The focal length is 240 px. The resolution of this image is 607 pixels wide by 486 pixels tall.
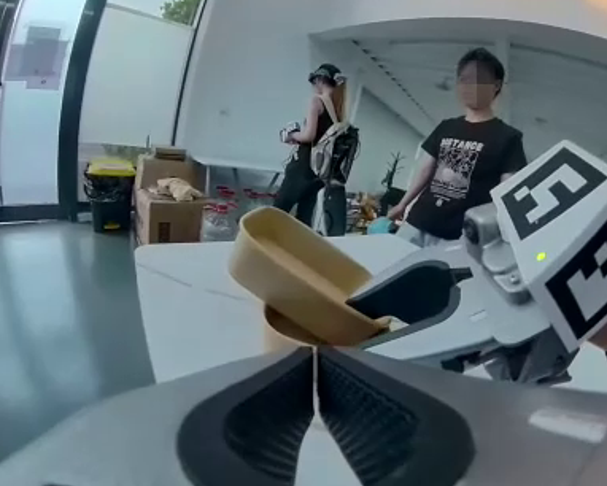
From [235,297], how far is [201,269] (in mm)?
73

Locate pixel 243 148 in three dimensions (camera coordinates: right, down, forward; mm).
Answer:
(-621, -981, 2346)

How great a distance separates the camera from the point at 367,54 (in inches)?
110.32

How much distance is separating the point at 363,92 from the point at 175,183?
3.168 meters

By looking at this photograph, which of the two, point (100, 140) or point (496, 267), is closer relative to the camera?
point (496, 267)

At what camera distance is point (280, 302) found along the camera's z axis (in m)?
0.196

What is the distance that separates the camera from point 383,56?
2715 mm

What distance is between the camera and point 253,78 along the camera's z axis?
2.070 m

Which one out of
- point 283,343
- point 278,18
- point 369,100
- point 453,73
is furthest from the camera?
point 369,100

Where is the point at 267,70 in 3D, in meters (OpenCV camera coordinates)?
(-0.372, -1.772, 2.121)

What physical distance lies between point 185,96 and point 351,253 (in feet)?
7.491

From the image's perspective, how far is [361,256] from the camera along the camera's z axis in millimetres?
514

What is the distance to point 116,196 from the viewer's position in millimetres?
1561

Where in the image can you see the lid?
(291, 266)

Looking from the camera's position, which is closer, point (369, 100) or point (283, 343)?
point (283, 343)

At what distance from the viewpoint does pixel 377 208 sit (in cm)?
460.7

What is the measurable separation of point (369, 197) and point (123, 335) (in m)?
4.167

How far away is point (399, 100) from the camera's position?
372.0cm
